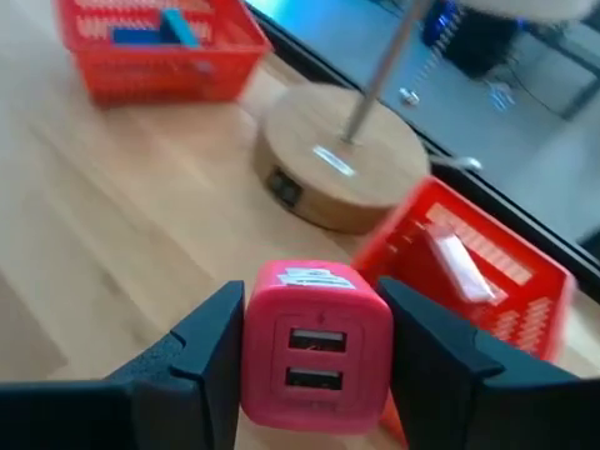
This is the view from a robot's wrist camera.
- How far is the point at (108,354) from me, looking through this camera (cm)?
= 20.6
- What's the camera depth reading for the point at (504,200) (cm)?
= 36.5
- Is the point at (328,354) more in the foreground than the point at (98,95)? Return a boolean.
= true
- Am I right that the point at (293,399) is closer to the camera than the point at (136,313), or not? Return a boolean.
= true
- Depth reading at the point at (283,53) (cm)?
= 42.7
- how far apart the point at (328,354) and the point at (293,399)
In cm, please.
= 1.2
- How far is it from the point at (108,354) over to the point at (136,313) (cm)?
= 2.7
